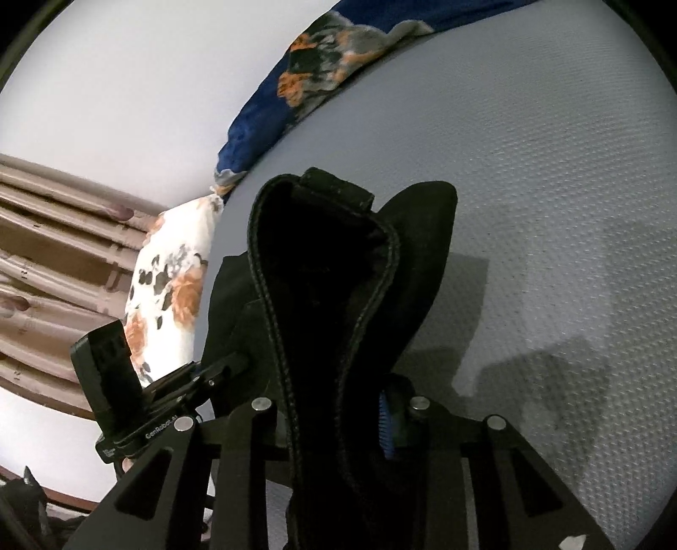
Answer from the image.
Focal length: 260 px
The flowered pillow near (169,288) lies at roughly 62.8 centimetres from the camera.
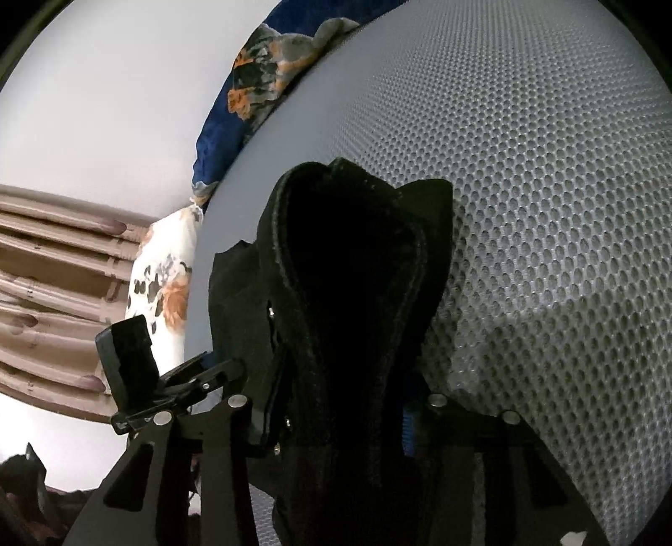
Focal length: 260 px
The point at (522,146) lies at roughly 8.3 centimetres from the camera.
